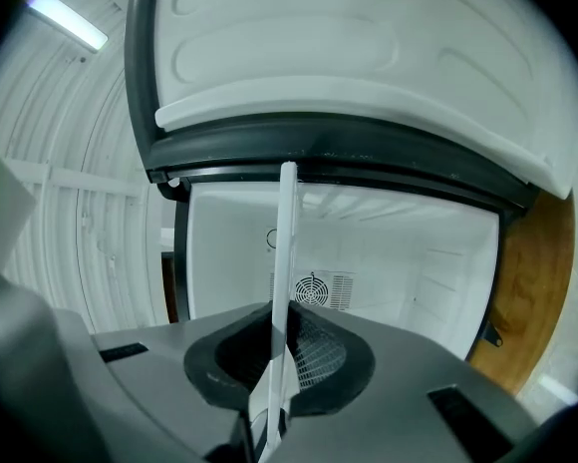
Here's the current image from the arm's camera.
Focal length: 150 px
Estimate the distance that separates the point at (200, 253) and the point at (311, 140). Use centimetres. approx. 16.4 cm
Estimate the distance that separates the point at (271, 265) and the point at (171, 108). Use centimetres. approx. 31.7 cm
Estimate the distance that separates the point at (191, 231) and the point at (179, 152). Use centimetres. approx. 9.2 cm
